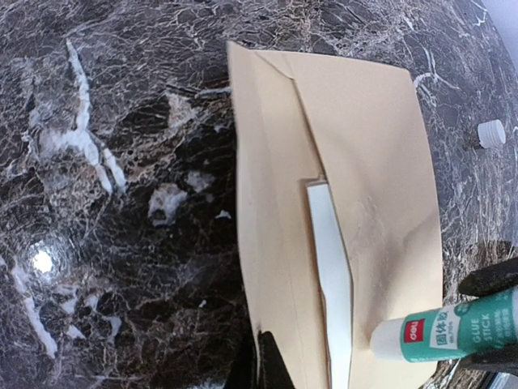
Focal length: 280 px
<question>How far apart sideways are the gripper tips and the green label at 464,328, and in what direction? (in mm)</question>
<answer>74 mm right</answer>
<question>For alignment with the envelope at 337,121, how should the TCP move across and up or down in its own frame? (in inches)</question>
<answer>1.5 in right, 2.7 in up</answer>
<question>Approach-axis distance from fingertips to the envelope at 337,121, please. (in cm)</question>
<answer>About 6.8 cm</answer>
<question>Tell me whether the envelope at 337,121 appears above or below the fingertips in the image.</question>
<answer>Above</answer>
